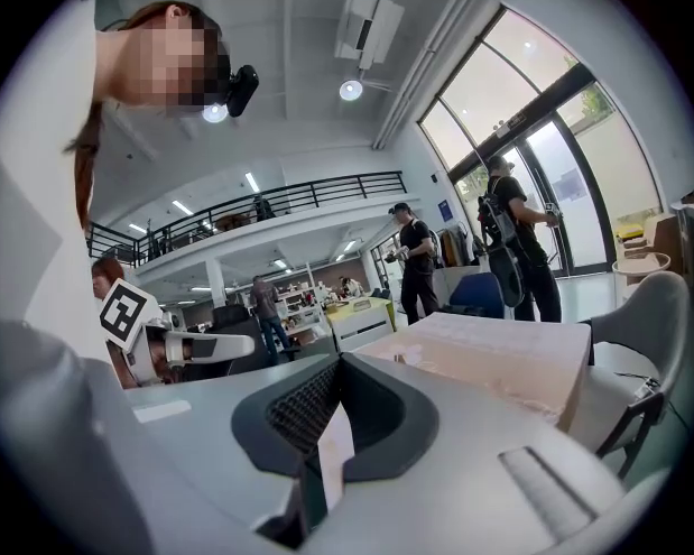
[INFO] the surface at 330,181 vs the surface at 408,340 farther: the surface at 330,181
[INFO] the surface at 474,167 to the surface at 330,181 dist: 3.3 m
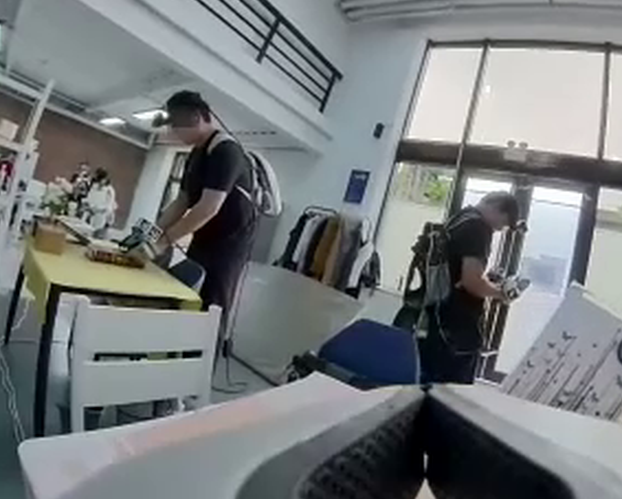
[INFO] the surface at 546,264 vs the surface at 423,23 farther: the surface at 423,23
[INFO] the surface at 275,47 to the surface at 535,256 dist: 4.1 m
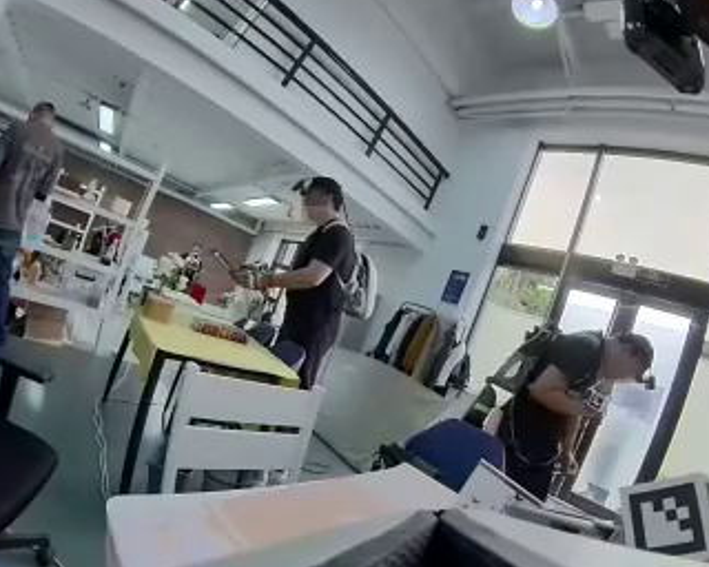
[INFO] the surface at 379,204 vs the surface at 136,275 farther: the surface at 136,275
[INFO] the surface at 379,204 to the surface at 419,231 dist: 0.8 m
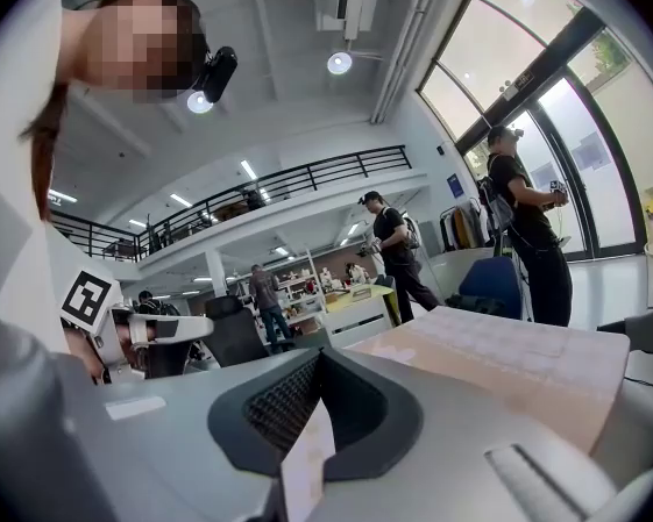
[INFO] the surface at 297,306 vs the surface at 413,347 farther: the surface at 297,306
[INFO] the surface at 394,312 to the surface at 413,347 dist: 1.2 m
